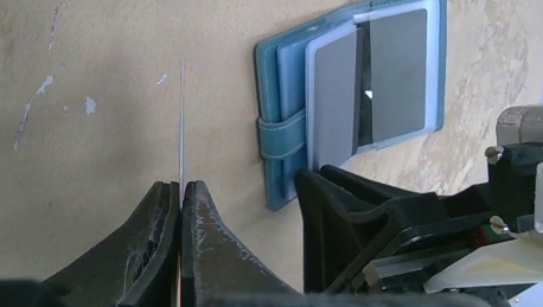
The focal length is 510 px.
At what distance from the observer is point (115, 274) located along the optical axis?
0.078 m

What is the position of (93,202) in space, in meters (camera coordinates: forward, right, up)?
(0.213, -0.076, -0.021)

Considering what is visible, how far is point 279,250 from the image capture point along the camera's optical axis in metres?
0.329

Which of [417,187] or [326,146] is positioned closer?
[326,146]

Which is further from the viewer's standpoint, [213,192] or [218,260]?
[213,192]

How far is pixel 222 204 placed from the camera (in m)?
0.276

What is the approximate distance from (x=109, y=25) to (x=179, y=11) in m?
0.036

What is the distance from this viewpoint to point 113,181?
0.715ft

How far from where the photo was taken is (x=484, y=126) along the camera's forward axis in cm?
54.5

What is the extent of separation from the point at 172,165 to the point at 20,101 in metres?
0.083

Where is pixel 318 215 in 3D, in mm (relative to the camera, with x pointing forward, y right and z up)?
(272, 23, -31)

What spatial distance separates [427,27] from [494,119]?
0.253 metres

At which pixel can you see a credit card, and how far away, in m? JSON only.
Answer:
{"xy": [183, 126], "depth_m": 0.240}

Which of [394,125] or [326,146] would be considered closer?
[326,146]

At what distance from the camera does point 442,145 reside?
1.566ft

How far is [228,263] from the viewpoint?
0.086 m

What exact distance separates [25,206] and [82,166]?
2.7 centimetres

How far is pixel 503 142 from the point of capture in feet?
0.524
